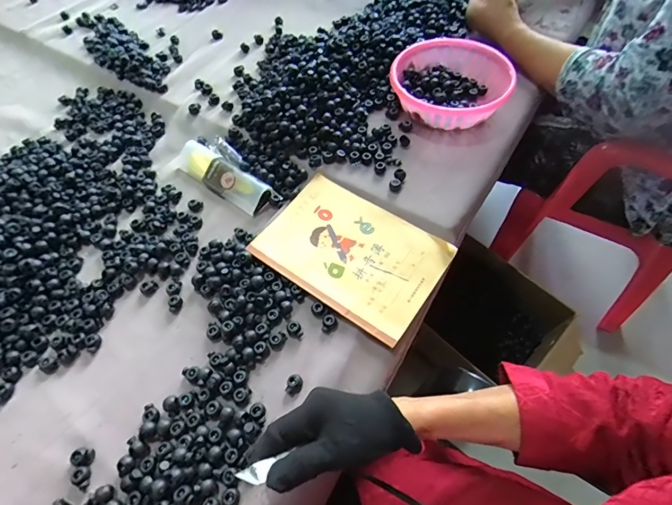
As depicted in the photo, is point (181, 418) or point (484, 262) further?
point (484, 262)

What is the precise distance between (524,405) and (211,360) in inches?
12.05

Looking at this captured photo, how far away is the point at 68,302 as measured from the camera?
44.4 cm

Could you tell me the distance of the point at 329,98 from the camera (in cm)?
56.1

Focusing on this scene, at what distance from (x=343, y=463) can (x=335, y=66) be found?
54.1 cm

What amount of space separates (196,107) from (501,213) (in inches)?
24.30

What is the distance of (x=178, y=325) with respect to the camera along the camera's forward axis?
0.43 metres

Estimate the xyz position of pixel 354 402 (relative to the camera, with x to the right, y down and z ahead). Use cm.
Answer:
(1.6, 12.9, 33.2)

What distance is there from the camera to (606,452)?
323mm

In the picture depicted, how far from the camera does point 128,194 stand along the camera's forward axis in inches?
20.53

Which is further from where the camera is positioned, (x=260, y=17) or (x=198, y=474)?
(x=260, y=17)

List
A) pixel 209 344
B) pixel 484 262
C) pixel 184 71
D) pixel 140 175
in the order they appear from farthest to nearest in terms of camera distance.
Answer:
pixel 484 262, pixel 184 71, pixel 140 175, pixel 209 344

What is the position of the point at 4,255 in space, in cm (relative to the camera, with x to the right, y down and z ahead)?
(-39.6, 0.3, 45.8)

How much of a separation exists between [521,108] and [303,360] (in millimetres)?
500

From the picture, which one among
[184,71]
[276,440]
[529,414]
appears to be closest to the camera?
[276,440]

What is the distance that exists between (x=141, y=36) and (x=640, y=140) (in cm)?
86.2

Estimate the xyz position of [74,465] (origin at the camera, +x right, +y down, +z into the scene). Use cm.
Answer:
(-24.0, 19.5, 35.0)

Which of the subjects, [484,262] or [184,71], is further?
[484,262]

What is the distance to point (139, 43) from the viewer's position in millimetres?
703

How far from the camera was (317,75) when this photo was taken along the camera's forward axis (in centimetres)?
57.6

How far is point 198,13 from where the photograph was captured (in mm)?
781

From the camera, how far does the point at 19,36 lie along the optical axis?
77.6 cm

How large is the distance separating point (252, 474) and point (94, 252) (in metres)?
0.36
